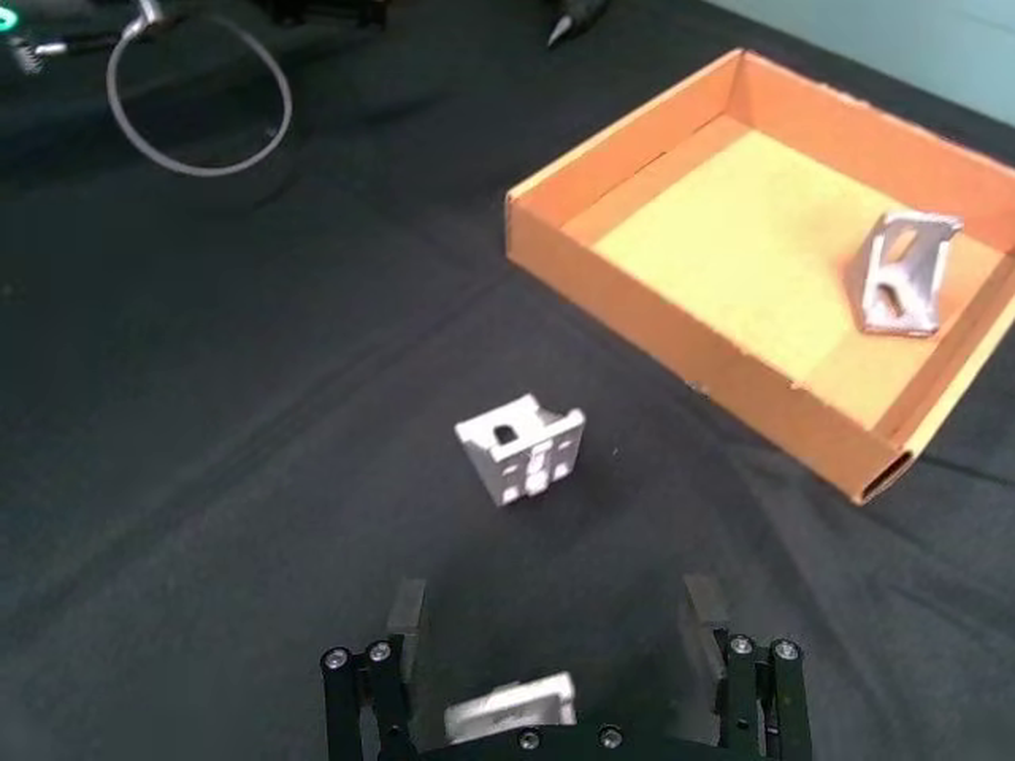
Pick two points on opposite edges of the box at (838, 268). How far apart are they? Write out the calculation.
Actual size ≈ 20.2 cm
Opposite edges: (624, 117), (980, 368)
Size in pixels = √((980 − 624)² + (368 − 117)²) = 436 px
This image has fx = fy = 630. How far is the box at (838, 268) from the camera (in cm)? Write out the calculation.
Depth = focal length × actual size ÷ size in pixels = 630 × 20.2 ÷ 436 = 29.2 cm
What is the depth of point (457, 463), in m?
0.254
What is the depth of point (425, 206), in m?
0.346
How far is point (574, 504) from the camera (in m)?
0.245
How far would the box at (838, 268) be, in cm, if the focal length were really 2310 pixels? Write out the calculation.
Depth = focal length × actual size ÷ size in pixels = 2310 × 20.2 ÷ 436 = 107.0 cm
